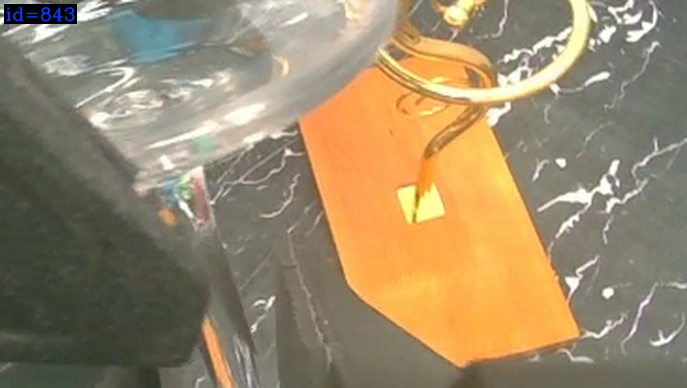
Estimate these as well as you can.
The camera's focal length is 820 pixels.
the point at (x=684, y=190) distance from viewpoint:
55.0 cm
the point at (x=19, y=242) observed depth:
6.7 cm
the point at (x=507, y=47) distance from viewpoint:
59.9 cm
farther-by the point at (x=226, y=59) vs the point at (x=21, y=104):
3.8 cm
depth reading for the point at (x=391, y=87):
56.5 cm
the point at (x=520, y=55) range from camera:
59.6 cm
